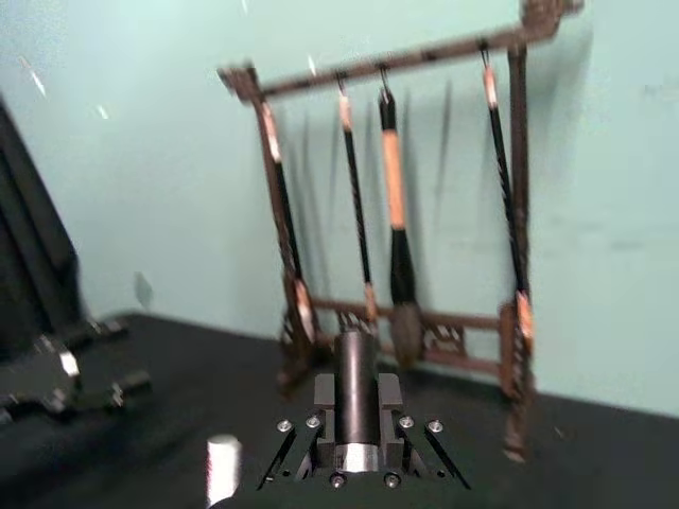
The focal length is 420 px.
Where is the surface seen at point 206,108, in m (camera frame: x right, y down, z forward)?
(-0.174, -0.195, 0.555)

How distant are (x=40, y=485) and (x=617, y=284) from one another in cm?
57.5

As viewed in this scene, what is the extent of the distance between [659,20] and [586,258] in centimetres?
18.2

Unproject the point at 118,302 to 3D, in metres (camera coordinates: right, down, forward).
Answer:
(-0.461, 0.101, 0.876)

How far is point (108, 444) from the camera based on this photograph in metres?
0.454

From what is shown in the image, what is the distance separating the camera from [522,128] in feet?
1.029

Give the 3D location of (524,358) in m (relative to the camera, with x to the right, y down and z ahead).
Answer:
(0.160, 0.089, 0.356)

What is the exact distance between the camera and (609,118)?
322 millimetres

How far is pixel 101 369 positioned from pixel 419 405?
0.483 m

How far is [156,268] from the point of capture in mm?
753

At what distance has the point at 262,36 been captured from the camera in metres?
0.471

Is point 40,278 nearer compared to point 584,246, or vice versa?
point 584,246

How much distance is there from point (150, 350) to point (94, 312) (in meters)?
0.403

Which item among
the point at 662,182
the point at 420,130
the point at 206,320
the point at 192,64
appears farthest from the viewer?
the point at 206,320

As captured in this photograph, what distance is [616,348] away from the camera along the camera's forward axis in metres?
0.374

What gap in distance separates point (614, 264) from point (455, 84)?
20.9 centimetres

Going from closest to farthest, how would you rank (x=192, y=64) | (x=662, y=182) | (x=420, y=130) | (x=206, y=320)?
(x=662, y=182) → (x=420, y=130) → (x=192, y=64) → (x=206, y=320)

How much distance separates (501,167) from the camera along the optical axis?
1.043 feet

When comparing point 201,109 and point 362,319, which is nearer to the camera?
point 362,319

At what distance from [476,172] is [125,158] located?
57.3 centimetres

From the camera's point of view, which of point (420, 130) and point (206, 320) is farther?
point (206, 320)

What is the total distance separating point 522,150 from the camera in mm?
317

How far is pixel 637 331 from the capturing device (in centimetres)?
36.0
